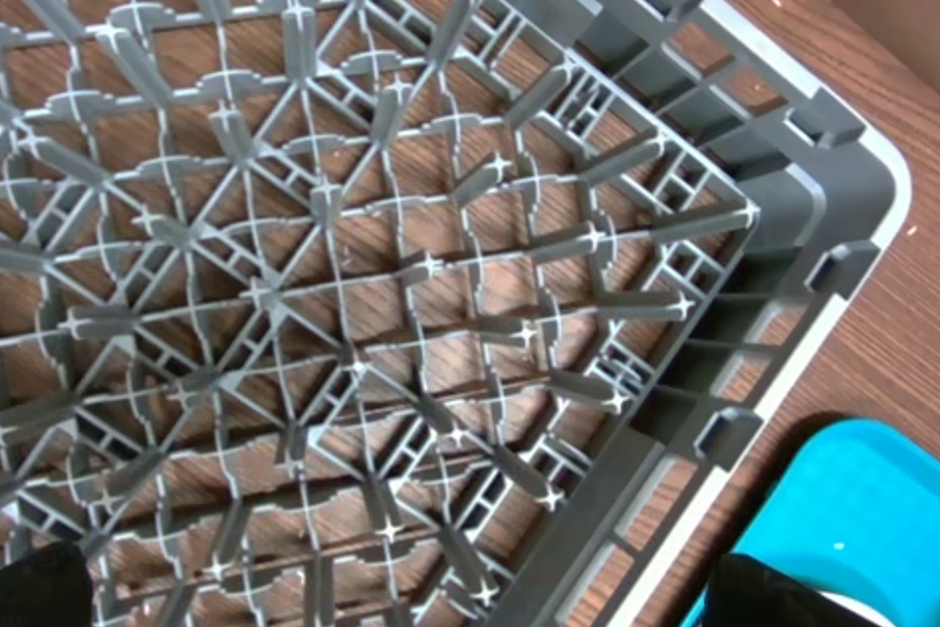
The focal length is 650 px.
From fingertips to the teal tray at 875,510, what's the distance, in m? No need to be exact.
0.45 metres

